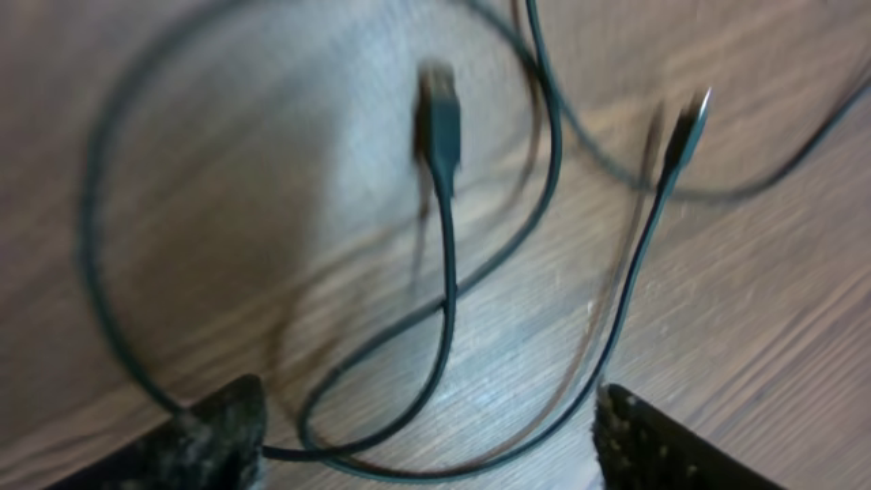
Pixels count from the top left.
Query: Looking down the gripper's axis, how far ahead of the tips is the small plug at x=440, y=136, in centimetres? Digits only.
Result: 9.1
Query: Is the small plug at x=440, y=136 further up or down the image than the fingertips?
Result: up
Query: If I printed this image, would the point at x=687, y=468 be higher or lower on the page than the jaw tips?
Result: lower
